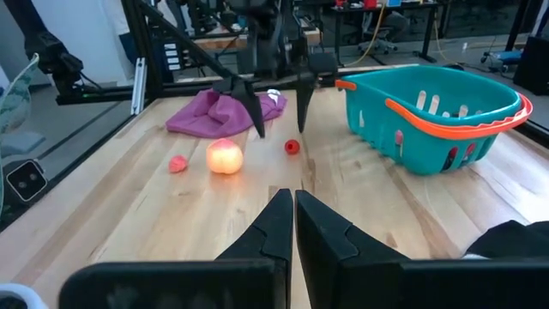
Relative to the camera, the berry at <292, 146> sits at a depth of 0.44 metres.
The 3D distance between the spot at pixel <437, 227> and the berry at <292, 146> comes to 0.23 metres.
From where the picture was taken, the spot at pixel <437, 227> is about 0.29 metres away.
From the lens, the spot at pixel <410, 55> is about 4.51 metres away.
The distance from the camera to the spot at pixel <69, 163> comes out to 0.47 metres.
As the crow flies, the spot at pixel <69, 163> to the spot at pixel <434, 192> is 0.56 metres.
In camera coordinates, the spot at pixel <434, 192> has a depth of 0.34 metres.
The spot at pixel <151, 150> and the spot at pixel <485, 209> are 0.49 metres apart.
